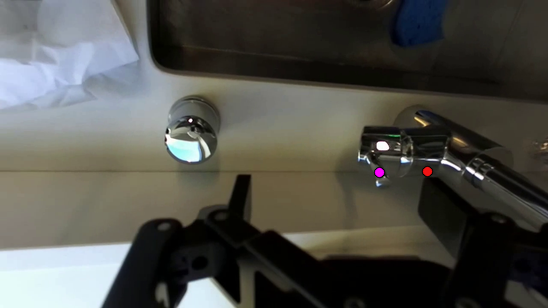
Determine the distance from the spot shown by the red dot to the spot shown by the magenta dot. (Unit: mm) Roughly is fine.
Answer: 79
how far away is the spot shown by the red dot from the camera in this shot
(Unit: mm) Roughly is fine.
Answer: 289
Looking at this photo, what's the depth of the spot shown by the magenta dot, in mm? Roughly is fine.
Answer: 238
